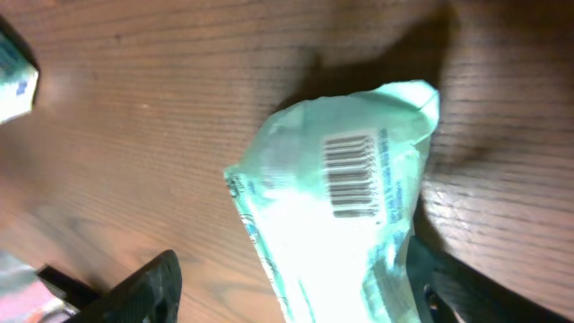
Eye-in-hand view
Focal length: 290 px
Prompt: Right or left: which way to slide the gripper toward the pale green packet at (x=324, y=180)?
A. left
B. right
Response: B. right

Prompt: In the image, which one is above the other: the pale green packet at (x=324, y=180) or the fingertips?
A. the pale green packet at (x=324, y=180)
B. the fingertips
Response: A. the pale green packet at (x=324, y=180)

